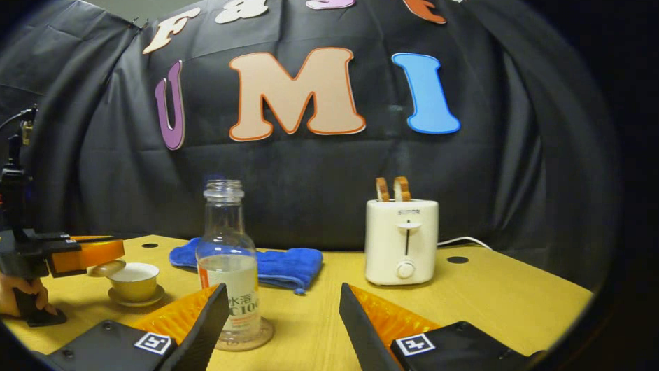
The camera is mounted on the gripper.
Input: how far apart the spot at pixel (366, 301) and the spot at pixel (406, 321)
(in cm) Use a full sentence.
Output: The actual distance between the spot at pixel (366, 301) and the spot at pixel (406, 321) is close to 3.1 cm.
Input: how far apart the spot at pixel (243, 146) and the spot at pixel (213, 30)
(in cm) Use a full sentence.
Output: The actual distance between the spot at pixel (243, 146) and the spot at pixel (213, 30) is close to 57.8 cm.
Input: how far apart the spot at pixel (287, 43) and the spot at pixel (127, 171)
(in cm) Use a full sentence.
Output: The actual distance between the spot at pixel (287, 43) and the spot at pixel (127, 171) is close to 73.8 cm.
